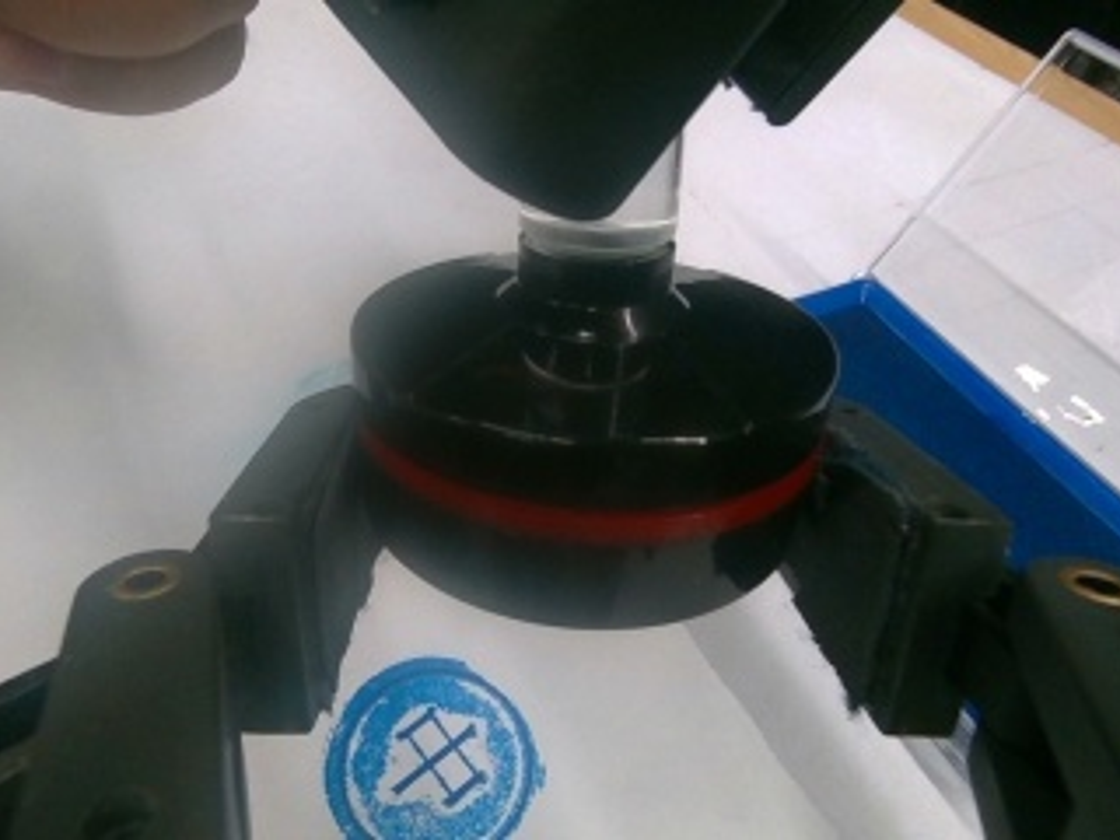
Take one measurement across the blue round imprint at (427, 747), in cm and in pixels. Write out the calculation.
Physical size ≈ 4.4 cm
Edge pixels: (327, 747), (537, 747)
Size in pixels = 537 - 327 = 210 px
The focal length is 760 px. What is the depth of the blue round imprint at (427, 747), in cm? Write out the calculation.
Depth = focal length × physical size / size in pixels = 760 × 4.4 / 210 = 15.9 cm
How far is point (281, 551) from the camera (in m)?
0.068
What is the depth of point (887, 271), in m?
0.282
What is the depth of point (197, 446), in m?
0.204
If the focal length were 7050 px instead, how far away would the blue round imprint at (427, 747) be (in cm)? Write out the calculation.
Depth = focal length × physical size / size in pixels = 7050 × 4.4 / 210 = 147.7 cm
